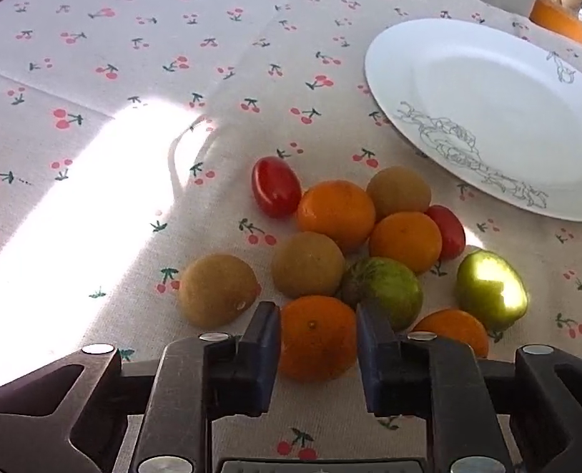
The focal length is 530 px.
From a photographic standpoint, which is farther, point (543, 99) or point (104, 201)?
point (543, 99)

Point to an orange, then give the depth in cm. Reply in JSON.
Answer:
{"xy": [317, 336], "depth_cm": 18.4}

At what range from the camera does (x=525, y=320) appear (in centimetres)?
22.8

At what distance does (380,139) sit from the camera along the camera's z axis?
290 mm

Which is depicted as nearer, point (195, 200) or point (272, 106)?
point (195, 200)

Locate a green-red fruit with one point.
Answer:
(384, 290)

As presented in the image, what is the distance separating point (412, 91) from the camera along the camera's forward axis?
1.033ft

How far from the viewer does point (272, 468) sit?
0.07m

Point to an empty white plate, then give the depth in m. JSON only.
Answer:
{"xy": [509, 113], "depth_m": 0.330}

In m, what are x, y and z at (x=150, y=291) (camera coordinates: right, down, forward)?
(-0.056, 0.022, 0.206)

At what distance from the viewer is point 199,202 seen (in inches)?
9.35

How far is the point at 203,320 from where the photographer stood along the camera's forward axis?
191 mm

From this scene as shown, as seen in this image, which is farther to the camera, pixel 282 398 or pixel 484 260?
pixel 484 260

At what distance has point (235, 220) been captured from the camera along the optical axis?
0.23m

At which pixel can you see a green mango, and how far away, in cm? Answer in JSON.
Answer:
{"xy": [491, 290], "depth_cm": 21.2}

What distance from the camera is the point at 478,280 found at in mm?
215

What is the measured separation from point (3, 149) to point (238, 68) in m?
0.14

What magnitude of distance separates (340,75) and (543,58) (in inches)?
7.13

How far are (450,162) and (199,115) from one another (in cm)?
13.4

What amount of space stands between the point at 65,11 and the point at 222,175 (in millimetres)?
181

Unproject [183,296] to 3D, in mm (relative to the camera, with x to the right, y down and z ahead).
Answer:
(-39, 22, 192)
